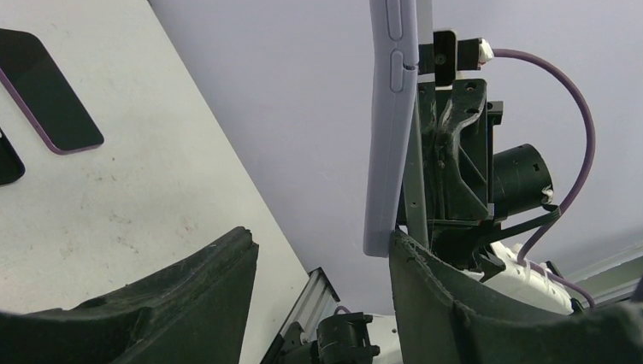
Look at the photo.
- Find the depth of the purple-rimmed slab at (40,91).
- Around 415 millimeters.
- Depth of the surface at (402,290) from the viewer?
- Around 112 millimeters.
- What's the distance to the surface at (239,243) from the camera position?
- Around 124 millimeters.
- Guess how far the surface at (200,35) is from the lens.
- Around 798 millimeters.
- Depth of the surface at (183,46) from the viewer?
- Around 809 millimeters.
- the camera and the surface at (443,11) more than 900 millimeters apart? Reply YES or NO.
- NO.
- Not the pixel distance, the real one: how far is the surface at (183,46) from the purple-rimmed slab at (40,91)?
- Around 437 millimeters.
